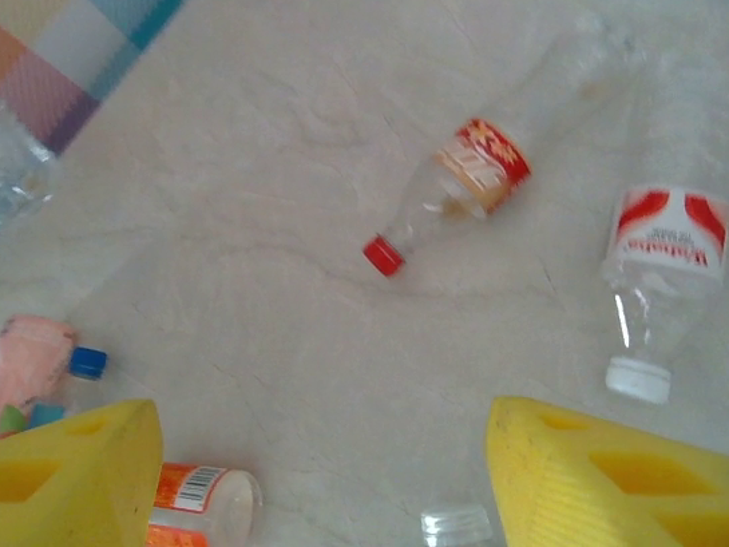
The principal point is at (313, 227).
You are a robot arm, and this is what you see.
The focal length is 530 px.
Question: From the gripper's fingertips, what is the position of the white-capped bottle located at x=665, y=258, in cm? Axes: x right, y down, z forward.
Answer: (20.0, -1.7, 20.5)

